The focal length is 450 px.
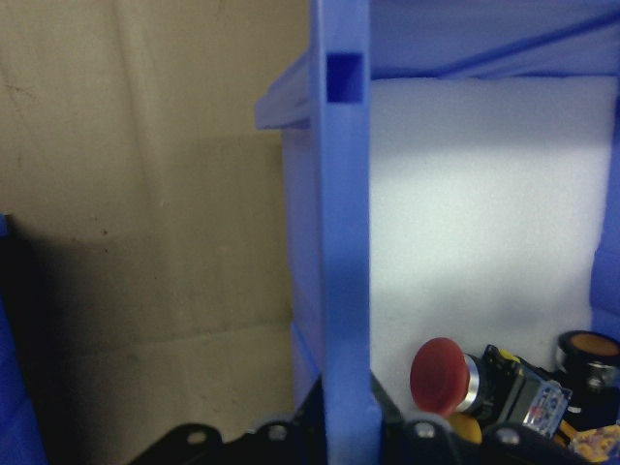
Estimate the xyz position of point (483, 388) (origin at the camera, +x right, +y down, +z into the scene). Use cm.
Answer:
(8.8, 8.2, 23.3)

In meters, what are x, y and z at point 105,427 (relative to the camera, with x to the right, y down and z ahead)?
(-0.135, 0.127, 0.288)

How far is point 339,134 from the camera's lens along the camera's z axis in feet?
0.29

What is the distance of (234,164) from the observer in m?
0.27

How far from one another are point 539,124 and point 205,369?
0.25 meters

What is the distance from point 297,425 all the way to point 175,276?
0.599 ft

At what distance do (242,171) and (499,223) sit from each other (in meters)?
0.15

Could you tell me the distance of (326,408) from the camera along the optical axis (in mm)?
110

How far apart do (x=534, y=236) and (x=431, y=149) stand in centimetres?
8.4

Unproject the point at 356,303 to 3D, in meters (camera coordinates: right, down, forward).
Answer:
(0.009, 0.016, 0.098)

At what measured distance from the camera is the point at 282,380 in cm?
30.5

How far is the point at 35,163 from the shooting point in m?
0.25

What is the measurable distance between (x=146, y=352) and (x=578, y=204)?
0.906 feet

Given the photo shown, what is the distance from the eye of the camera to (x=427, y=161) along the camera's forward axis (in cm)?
23.0

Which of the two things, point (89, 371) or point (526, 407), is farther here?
point (89, 371)

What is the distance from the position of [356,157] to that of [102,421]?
11.05 inches

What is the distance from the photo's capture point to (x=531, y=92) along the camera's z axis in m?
0.23

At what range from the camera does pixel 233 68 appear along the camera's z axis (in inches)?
10.40

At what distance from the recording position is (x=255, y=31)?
26.3 centimetres

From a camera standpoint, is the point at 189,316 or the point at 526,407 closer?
the point at 526,407

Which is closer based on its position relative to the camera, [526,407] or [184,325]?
[526,407]
